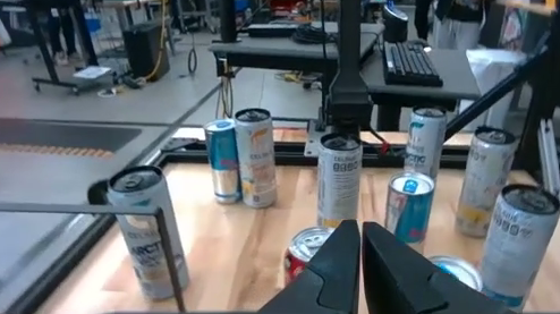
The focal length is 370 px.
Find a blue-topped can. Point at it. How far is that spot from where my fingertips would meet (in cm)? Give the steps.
Where the fingertips would meet: pixel (360, 236), depth ~ 11.0 cm
Blue-topped can: pixel (221, 128), depth ~ 56.6 cm
Forward = object depth - fingertip depth = 56.6 - 11.0 = 45.6 cm
Right of the fingertips ~ -17.1 cm
Down from the fingertips ~ -8.7 cm
Total distance = sqrt(forward**2 + right**2 + down**2) = sqrt(45.6**2 + (-17.1)**2 + (-8.7)**2) = 49.5 cm
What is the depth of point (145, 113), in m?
3.333
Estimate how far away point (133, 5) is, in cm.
421.3
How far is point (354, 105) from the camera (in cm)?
66.2
